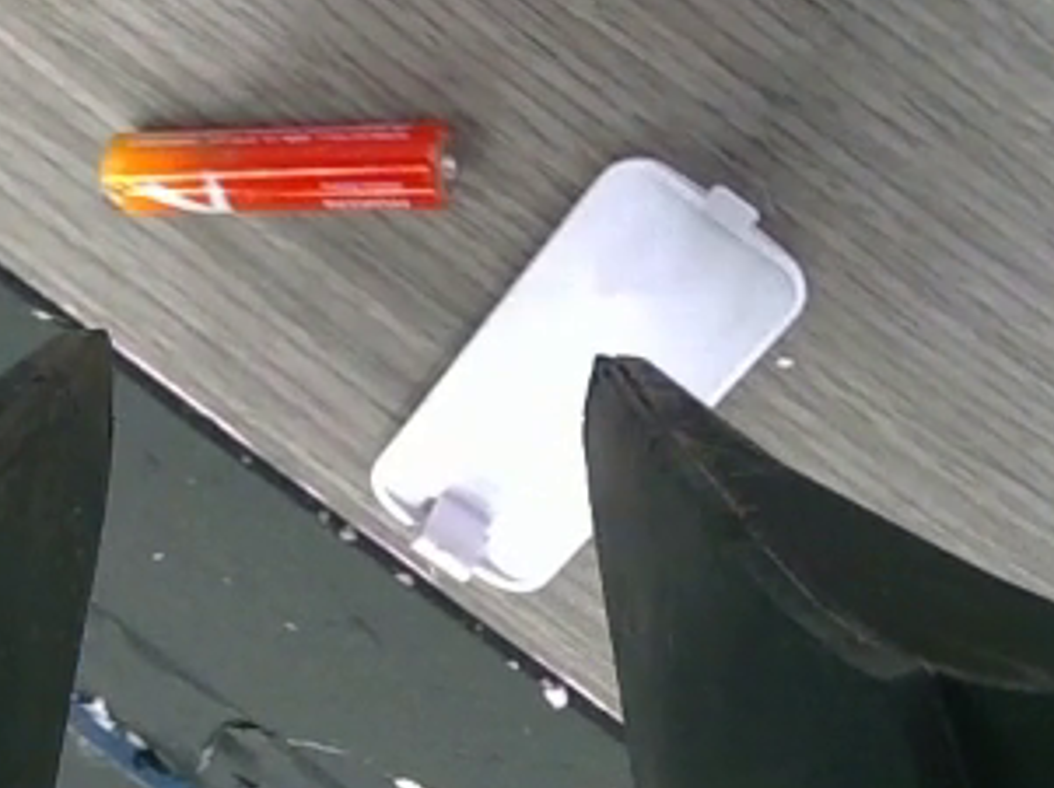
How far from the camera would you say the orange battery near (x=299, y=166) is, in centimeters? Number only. 16.1
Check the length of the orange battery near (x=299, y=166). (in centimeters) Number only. 4.3
